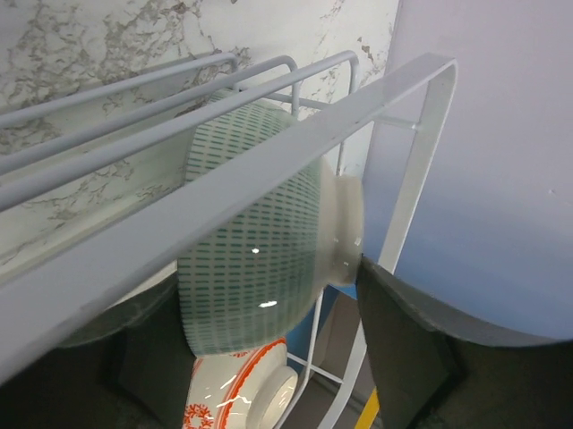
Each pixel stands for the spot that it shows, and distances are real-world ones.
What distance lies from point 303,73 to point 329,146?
0.055 metres

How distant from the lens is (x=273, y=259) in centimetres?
10.5

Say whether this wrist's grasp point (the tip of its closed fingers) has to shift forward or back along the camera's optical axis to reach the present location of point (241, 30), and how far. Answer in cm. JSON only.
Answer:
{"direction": "forward", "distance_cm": 4.1}

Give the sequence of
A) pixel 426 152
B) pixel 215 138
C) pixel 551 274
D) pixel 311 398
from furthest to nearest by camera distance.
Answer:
pixel 311 398 > pixel 551 274 > pixel 426 152 > pixel 215 138

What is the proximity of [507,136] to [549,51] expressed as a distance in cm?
7.9

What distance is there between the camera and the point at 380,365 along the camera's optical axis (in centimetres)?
10.8

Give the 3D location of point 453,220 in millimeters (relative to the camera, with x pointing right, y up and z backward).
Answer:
(206, -6, -426)

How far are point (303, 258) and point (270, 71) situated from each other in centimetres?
15.5

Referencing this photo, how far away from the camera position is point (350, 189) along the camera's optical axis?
13.3 centimetres

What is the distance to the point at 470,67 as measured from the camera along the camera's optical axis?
33.6cm

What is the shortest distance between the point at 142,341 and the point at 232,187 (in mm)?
49

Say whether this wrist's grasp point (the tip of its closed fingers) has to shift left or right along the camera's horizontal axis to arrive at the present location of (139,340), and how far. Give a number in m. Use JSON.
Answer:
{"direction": "left", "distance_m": 0.031}

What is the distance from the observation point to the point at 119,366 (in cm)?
6.9

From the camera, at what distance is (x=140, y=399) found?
0.078 metres

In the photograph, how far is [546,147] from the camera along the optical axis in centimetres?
33.2

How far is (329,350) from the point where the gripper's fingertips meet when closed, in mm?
592

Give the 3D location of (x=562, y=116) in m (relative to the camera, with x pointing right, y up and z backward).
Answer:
(0.250, 0.089, -0.312)

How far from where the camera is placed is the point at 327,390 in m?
0.706

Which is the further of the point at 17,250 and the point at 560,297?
the point at 560,297

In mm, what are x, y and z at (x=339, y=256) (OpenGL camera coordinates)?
(20, -15, -128)

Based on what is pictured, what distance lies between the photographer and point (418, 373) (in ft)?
0.255

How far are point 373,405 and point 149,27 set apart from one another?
1.176 ft

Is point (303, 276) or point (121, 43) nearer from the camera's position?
point (303, 276)

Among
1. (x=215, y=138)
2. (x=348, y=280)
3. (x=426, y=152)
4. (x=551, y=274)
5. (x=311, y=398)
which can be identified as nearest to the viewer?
(x=215, y=138)

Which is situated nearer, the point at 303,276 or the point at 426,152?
the point at 303,276

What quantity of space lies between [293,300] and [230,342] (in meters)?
0.024

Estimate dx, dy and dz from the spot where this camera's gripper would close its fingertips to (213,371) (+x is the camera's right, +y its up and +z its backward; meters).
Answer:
(-0.041, -0.073, -0.061)
